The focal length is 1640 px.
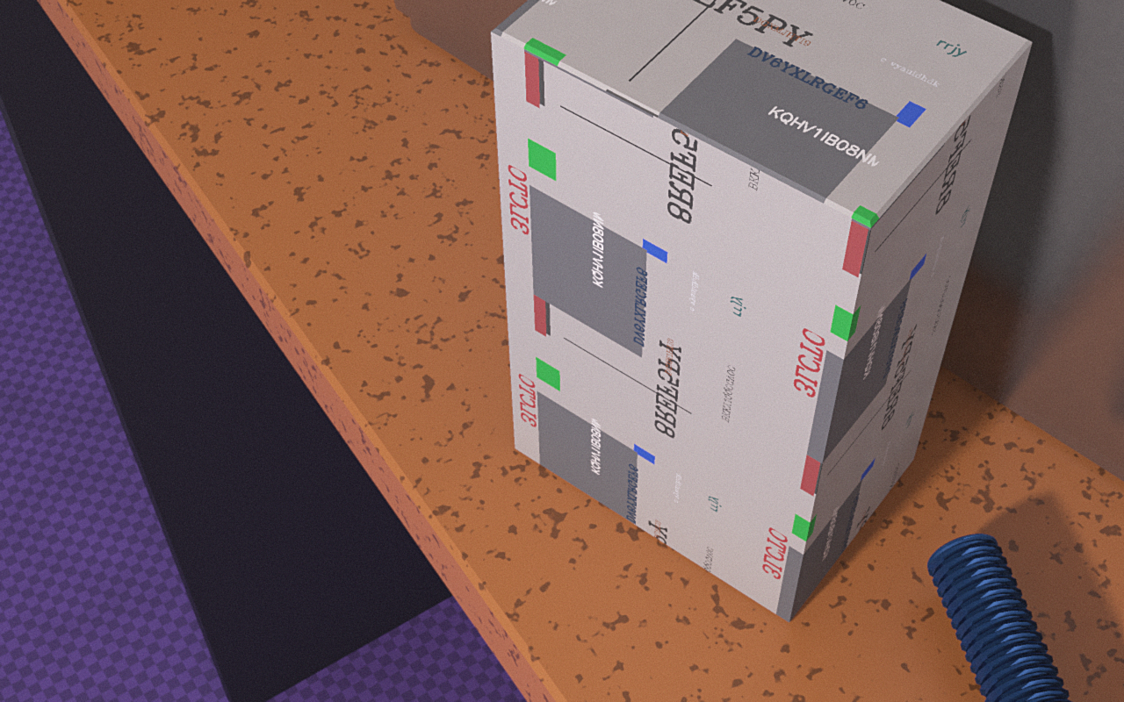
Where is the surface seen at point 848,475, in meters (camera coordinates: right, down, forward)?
(0.071, 0.031, 0.404)

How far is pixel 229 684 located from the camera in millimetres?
1302

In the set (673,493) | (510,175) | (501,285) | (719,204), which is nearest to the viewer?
(719,204)

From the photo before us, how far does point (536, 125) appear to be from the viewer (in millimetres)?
358

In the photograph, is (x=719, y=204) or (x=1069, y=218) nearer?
(x=719, y=204)

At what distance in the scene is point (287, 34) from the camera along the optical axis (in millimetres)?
580

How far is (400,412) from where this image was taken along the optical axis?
0.48 metres

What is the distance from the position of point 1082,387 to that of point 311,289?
229 mm

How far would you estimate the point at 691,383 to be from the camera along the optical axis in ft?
1.27

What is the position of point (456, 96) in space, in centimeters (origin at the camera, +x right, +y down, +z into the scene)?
(-3.6, -8.7, 56.0)

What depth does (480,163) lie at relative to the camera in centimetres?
54.0

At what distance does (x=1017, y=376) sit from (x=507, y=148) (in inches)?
6.81

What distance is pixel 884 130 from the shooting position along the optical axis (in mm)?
326

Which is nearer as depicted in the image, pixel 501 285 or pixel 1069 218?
pixel 1069 218

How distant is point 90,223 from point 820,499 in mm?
596

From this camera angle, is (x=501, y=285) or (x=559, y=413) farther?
(x=501, y=285)

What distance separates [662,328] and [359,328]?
14.5 cm

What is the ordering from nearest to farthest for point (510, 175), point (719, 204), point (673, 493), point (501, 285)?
point (719, 204), point (510, 175), point (673, 493), point (501, 285)

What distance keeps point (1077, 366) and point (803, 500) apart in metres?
0.10

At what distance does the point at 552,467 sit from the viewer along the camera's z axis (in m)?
0.46

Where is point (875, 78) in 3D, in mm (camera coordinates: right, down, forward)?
(64, -56, 335)

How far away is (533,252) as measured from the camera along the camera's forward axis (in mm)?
393

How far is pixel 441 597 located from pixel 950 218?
1087mm
